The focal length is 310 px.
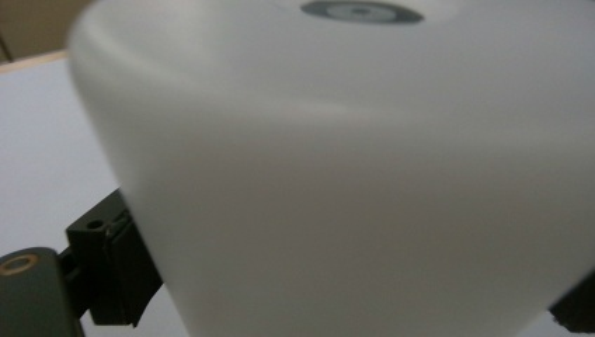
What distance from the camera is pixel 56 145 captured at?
0.718ft

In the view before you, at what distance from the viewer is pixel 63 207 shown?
175 millimetres

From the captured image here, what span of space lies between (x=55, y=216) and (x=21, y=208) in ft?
0.075

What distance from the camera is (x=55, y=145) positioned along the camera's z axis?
21.9 centimetres

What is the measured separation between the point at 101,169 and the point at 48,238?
2.17 inches

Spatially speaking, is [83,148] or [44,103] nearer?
[83,148]

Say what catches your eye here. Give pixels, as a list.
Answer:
- cylinder (351, 174)

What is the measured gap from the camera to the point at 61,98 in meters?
0.268

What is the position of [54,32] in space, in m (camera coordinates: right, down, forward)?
(-1.106, -0.616, 1.372)

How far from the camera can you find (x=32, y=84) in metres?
0.288

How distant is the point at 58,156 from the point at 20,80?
6.12 inches

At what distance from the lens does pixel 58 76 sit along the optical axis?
0.303m

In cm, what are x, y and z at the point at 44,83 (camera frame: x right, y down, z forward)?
(-24.4, -8.2, 29.1)

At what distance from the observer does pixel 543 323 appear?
119mm

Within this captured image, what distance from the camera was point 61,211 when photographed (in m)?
0.173
